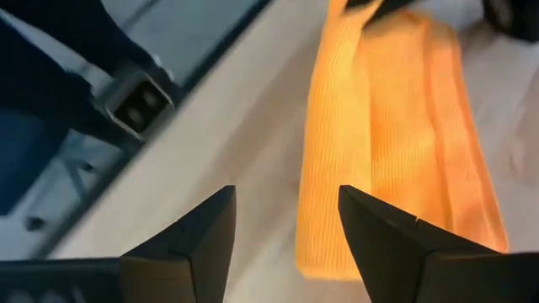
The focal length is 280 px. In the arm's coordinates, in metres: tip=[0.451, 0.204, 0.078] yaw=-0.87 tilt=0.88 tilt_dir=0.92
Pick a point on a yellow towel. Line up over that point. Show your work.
Yellow towel: at (392, 141)
Going straight down, the gripper lands at: (315, 235)
Offset right in the image ~ 0.057 m
Offset up in the image ~ 0.057 m
Image right, in the arm's axes = (cos(yaw), sin(yaw)) = (cos(-0.87), sin(-0.87)) = (0.645, -0.764)
Image up, in the arm's axes = (-sin(yaw), cos(yaw)) = (0.764, 0.645)
Move = offset right * image right + offset up * image up = 0.057 * (0.645, -0.764) + 0.057 * (0.764, 0.645) = (0.080, -0.007) m
Goal = tip + move = (0.451, 0.204) + (0.080, -0.007) = (0.531, 0.197) m
Distance to move = sqrt(0.080**2 + (-0.007)**2) = 0.080 m
Lined up already (within 0.02 m)? 0.080 >= 0.02, so no
